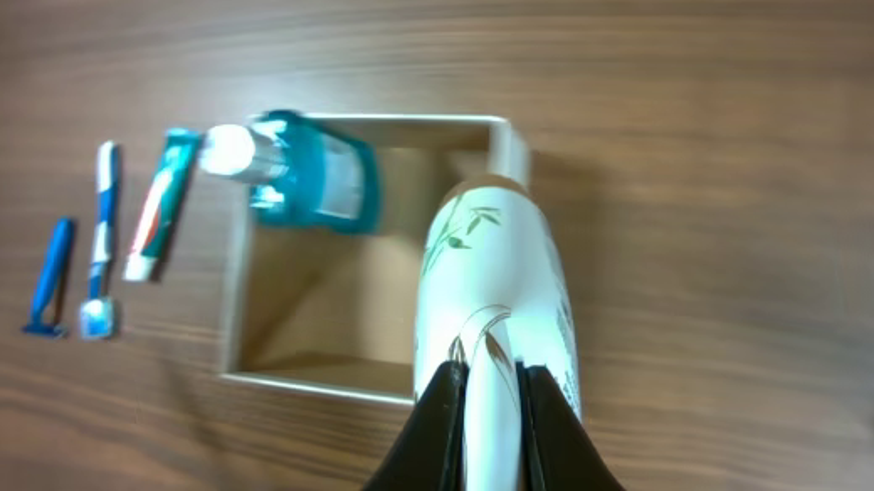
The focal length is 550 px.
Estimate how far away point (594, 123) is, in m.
0.443
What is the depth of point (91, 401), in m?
0.501
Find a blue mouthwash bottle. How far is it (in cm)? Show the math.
Pixel: (306, 168)
Edges: (285, 226), (297, 113)
Size in the image = sqrt((297 - 285)**2 + (226 - 113)**2) = 114 px
Physical size ~ 7.4 cm
Depth = focal length * physical size / size in the image = 550 * 7.4 / 114 = 35.7 cm
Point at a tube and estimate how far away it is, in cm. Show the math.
Pixel: (184, 140)
Edges: (138, 282), (186, 130)
Size in the image = sqrt((186 - 138)**2 + (282 - 130)**2) = 159 px
Physical size ~ 14.5 cm
Depth = focal length * physical size / size in the image = 550 * 14.5 / 159 = 50.2 cm
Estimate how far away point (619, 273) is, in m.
0.423
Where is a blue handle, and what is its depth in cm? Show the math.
Pixel: (61, 244)
Edges: (36, 318), (69, 219)
Size in the image = sqrt((69 - 36)**2 + (318 - 219)**2) = 104 px
Physical size ~ 9.5 cm
Depth = focal length * physical size / size in the image = 550 * 9.5 / 104 = 50.2 cm
